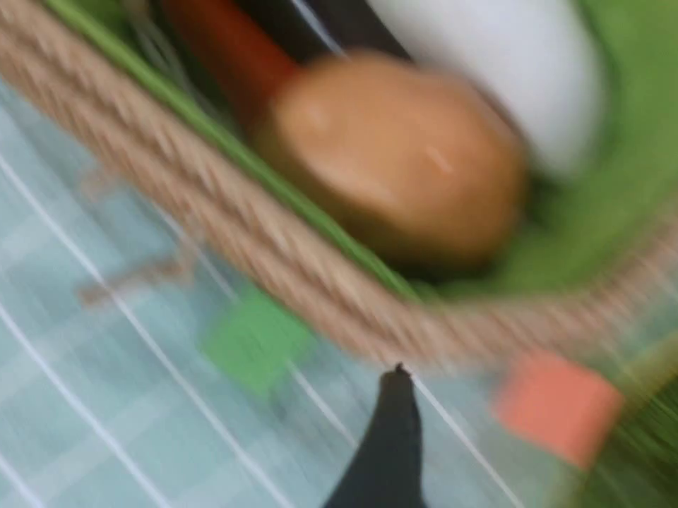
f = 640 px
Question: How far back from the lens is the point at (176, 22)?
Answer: Approx. 252 mm

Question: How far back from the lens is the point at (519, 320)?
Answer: Approx. 173 mm

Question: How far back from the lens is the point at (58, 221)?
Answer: Approx. 279 mm

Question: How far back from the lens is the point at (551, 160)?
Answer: Approx. 226 mm

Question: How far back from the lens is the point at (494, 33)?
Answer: Approx. 213 mm

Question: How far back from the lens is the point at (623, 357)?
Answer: Approx. 294 mm

